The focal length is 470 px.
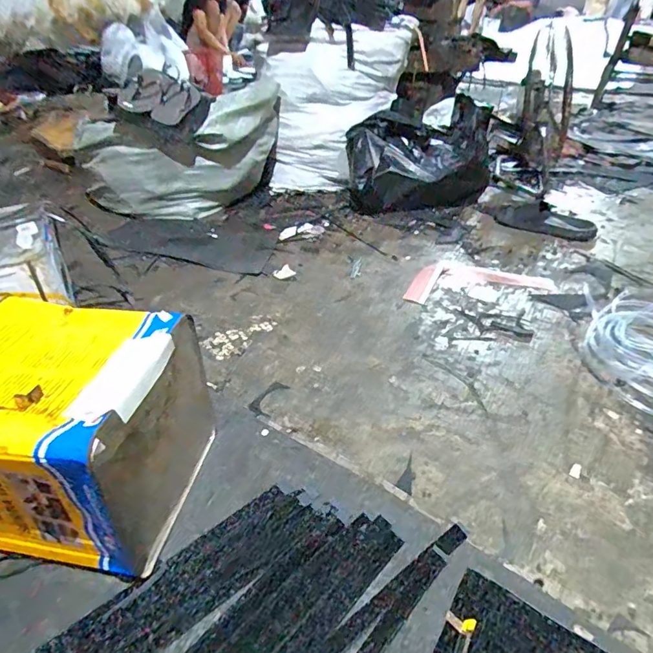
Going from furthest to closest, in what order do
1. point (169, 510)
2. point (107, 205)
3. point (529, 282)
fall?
point (107, 205)
point (529, 282)
point (169, 510)

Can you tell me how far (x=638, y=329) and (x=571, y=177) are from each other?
97.0 centimetres

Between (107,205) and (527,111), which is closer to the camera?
(107,205)

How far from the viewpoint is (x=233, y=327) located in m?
0.969

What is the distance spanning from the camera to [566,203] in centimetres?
153.1

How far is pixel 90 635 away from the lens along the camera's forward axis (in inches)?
20.16

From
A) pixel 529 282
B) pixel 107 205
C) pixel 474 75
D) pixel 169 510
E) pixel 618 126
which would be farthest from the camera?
pixel 618 126

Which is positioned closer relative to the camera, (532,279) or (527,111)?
(532,279)

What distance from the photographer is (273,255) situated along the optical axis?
49.13 inches

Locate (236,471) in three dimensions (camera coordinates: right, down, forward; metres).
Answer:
(-0.129, 0.208, 0.677)

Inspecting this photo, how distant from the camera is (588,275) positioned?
116.0 cm

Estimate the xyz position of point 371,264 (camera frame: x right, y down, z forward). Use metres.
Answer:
(0.114, -0.156, 1.193)

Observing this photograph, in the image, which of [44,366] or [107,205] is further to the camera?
[107,205]

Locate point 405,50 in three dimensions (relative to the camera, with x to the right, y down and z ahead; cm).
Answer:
(24.8, -87.1, 148.7)

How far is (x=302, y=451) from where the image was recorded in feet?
2.320

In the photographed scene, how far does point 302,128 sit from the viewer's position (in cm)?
150.2

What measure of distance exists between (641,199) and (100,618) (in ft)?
5.857

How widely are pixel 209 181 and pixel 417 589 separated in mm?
1199

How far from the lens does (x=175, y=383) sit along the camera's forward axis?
58.9 cm

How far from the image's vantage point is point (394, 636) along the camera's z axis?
52.1cm

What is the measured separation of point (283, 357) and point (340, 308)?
20.0 cm

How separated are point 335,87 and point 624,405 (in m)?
1.188

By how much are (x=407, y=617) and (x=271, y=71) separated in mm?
1503
